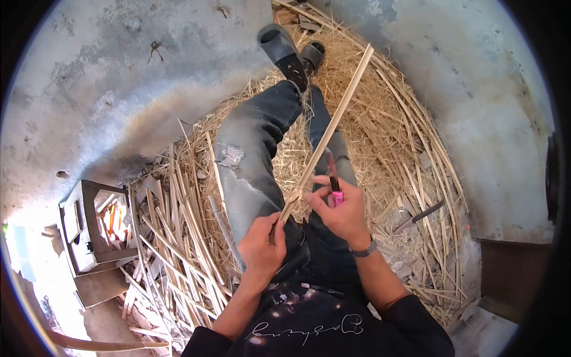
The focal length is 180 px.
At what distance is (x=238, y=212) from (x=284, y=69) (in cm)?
55.4

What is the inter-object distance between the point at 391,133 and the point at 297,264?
743 mm

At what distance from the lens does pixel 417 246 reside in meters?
0.729

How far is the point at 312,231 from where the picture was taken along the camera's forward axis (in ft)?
1.646

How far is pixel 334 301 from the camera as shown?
1.069 feet

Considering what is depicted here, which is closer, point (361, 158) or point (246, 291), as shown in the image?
point (246, 291)

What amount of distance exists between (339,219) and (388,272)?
7.10 inches

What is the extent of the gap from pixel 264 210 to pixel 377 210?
623 millimetres

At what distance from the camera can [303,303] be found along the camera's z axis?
1.101 feet

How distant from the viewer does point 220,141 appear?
0.325 metres

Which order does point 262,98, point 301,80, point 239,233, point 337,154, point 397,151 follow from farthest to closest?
point 397,151 > point 301,80 > point 337,154 > point 262,98 > point 239,233

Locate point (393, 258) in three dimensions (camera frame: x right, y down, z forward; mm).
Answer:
(576, 404, 733)

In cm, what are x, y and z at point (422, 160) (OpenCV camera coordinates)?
(75.1, -9.5, 74.4)

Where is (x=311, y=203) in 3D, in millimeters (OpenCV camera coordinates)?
(54, 42, 304)

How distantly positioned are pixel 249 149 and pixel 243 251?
189 mm

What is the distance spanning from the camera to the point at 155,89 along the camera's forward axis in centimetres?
53.0

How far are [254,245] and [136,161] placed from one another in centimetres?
93.9

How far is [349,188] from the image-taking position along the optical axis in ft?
0.968

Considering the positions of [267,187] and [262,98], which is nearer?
[267,187]

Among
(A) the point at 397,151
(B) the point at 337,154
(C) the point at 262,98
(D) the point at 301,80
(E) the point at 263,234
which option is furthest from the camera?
(A) the point at 397,151

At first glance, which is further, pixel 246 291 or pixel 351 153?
pixel 351 153

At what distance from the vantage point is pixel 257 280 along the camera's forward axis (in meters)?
0.309

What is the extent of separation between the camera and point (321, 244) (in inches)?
18.50
